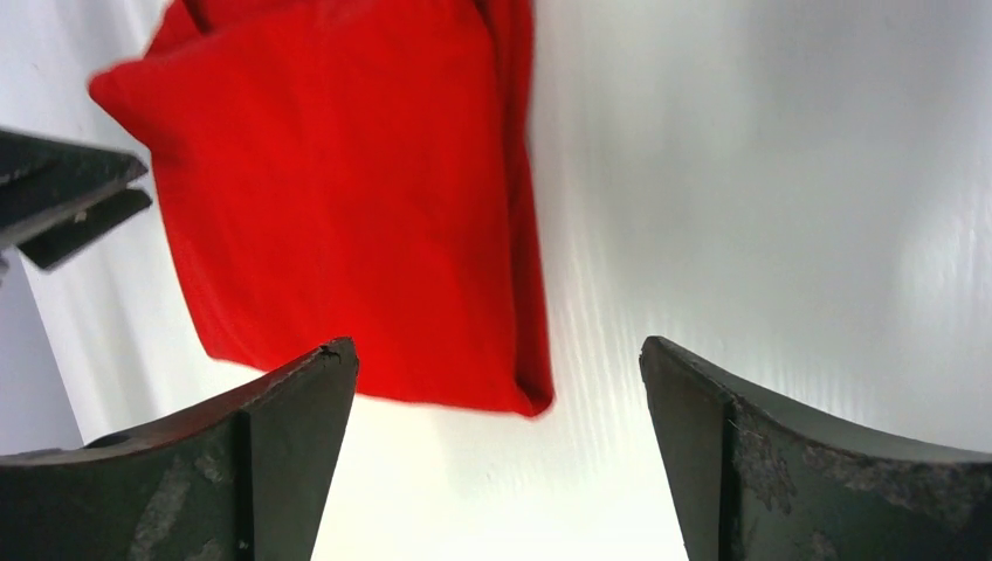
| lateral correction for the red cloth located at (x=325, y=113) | left |
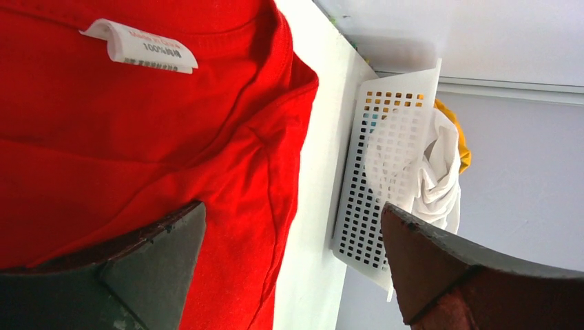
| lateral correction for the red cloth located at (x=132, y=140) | left |
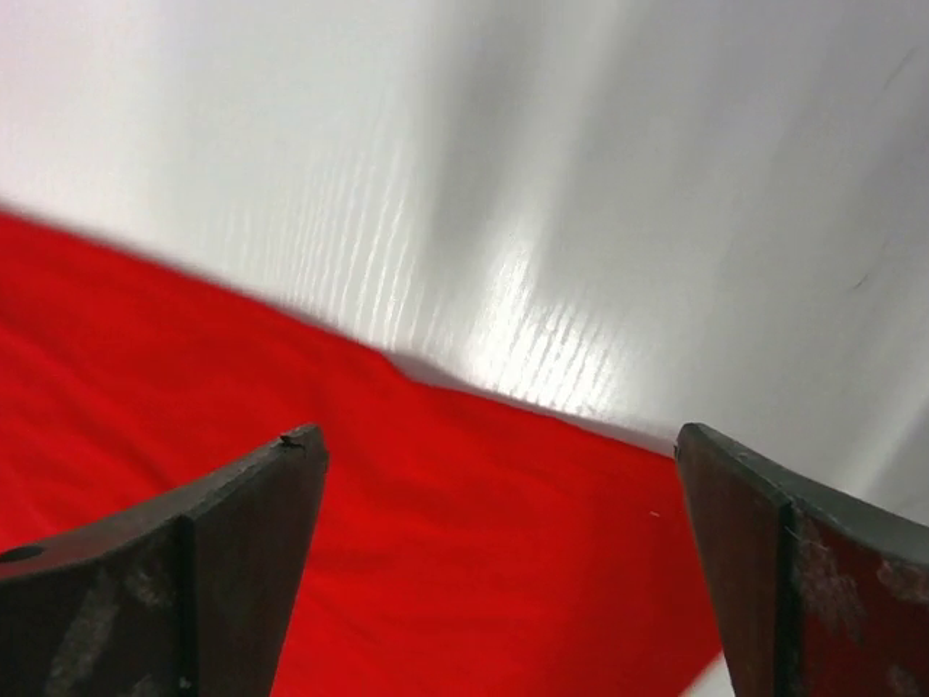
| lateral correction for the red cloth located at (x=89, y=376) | left |
